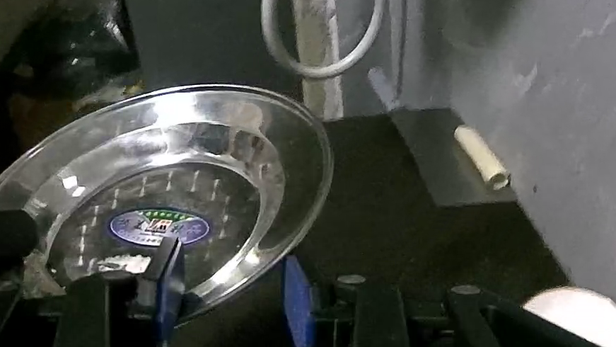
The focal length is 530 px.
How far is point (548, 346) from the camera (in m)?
0.065
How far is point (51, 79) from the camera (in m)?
1.791
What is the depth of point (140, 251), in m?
0.191
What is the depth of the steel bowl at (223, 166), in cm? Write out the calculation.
Actual size ~ 12.6 cm
Edge pixels: (22, 277), (319, 122)
Size in pixels = sqrt((319 - 22)**2 + (277 - 122)**2) = 335 px
Depth = focal length * actual size / size in pixels = 530 * 12.6 / 335 = 19.9 cm
